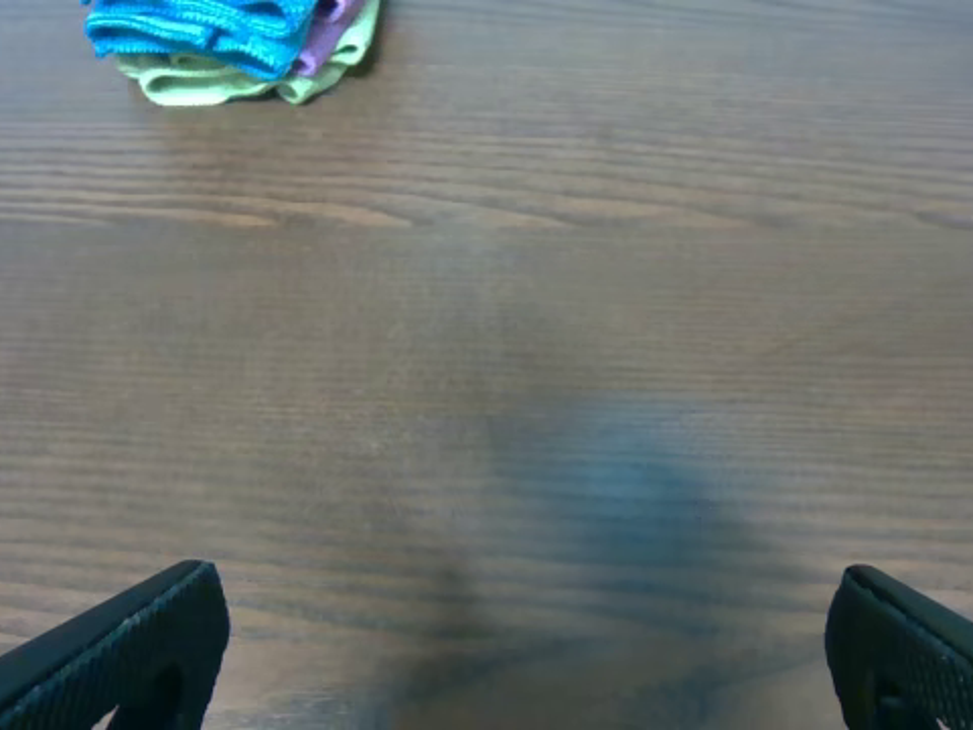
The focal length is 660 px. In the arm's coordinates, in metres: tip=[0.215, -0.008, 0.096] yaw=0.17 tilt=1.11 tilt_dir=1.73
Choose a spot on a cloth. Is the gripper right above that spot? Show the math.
Cloth: pixel (240, 31)
Going straight down, the gripper lands: below the picture
Gap right in the picture ≈ -0.137 m
Gap up in the picture ≈ 0.289 m
Picture right, in the arm's axes = (cos(yaw), sin(yaw)) = (cos(0.17), sin(0.17)) = (0.986, 0.169)
Picture up, in the arm's axes = (-sin(yaw), cos(yaw)) = (-0.169, 0.986)
Move = gap right × picture right + gap up × picture up = -0.137 × (0.986, 0.169) + 0.289 × (-0.169, 0.986) = (-0.184, 0.262) m
Target = tip + move = (0.215, -0.008) + (-0.184, 0.262) = (0.031, 0.254) m
Length of the move = √((-0.184)² + 0.262²) = 0.320 m
Lined up (within 0.02 m)? 0.320 ≥ 0.02, so no
